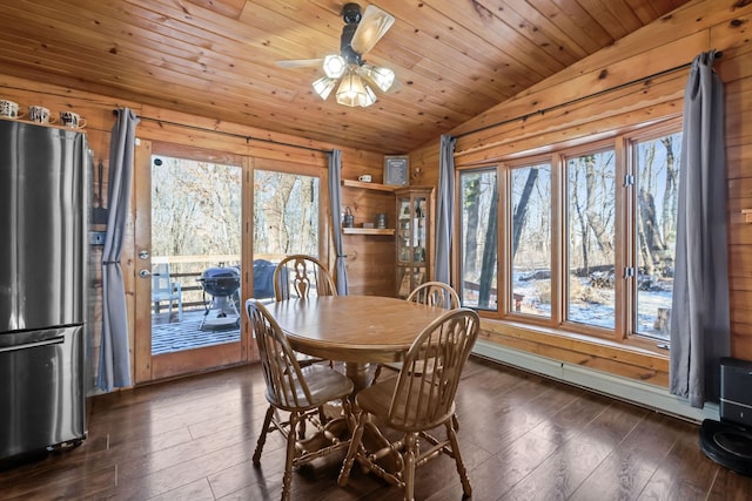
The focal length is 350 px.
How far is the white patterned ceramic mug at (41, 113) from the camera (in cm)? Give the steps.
Edges: (27, 114), (51, 114)
Actual size ≈ 15.8 cm
Size in pixels = 51 − 27 = 24 px
Depth = focal length × actual size / size in pixels = 350 × 15.8 / 24 = 230.4 cm
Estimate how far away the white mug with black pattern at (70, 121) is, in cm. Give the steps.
Edges: (59, 120), (85, 120)
Actual size ≈ 17.8 cm
Size in pixels = 85 − 59 = 26 px
Depth = focal length × actual size / size in pixels = 350 × 17.8 / 26 = 239.6 cm
